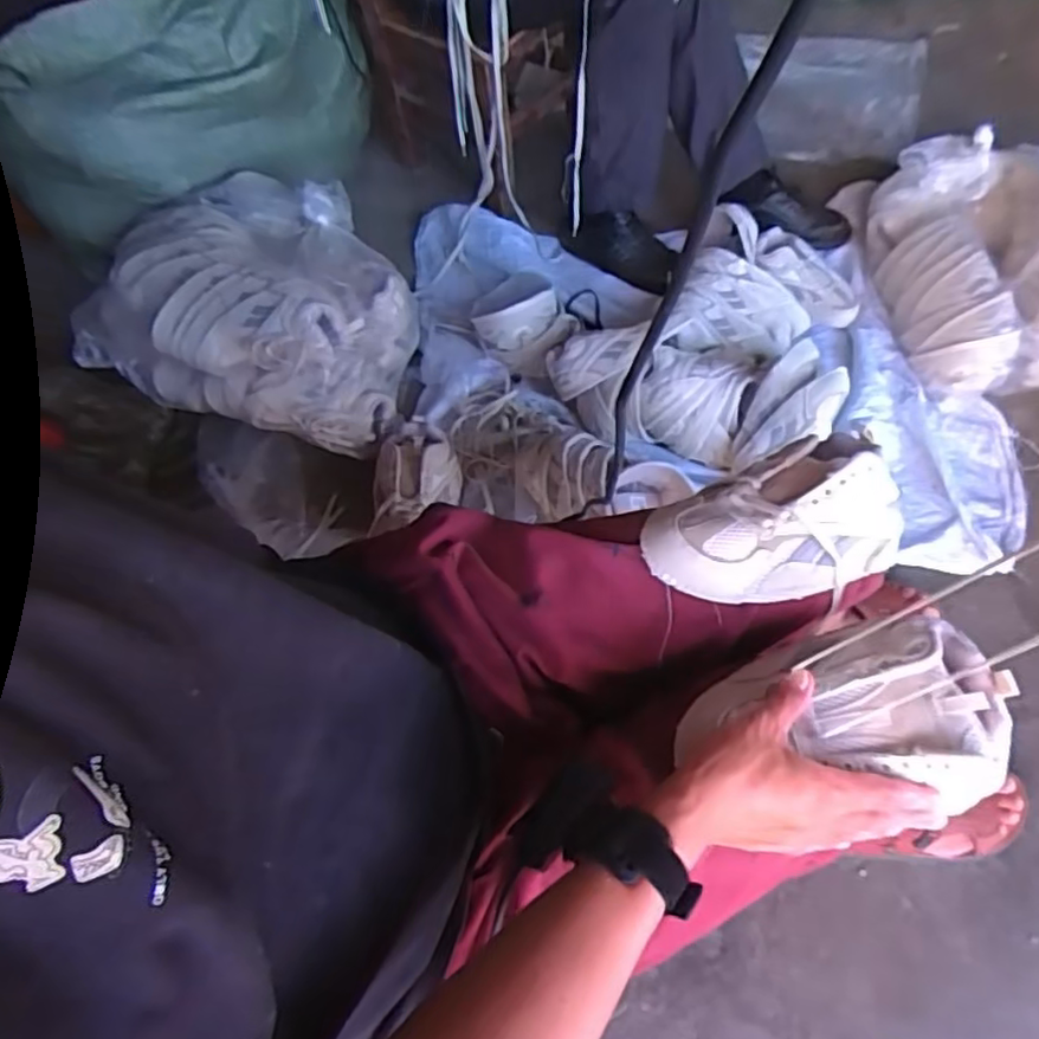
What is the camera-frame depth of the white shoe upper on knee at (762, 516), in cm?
54.8
